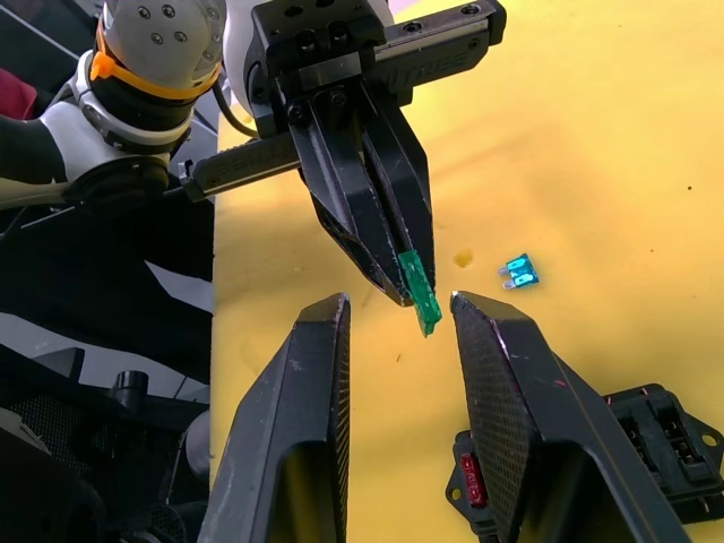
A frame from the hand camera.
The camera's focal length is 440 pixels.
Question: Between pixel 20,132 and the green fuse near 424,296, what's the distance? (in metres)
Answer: 0.260 metres.

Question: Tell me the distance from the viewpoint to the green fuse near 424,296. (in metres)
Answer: 0.099 metres.

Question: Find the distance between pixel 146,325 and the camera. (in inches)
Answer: 33.2 inches.

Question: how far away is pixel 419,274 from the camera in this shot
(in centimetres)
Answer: 10.2 centimetres.

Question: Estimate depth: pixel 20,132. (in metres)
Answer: 0.240 metres.

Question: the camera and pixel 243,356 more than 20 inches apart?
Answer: No.

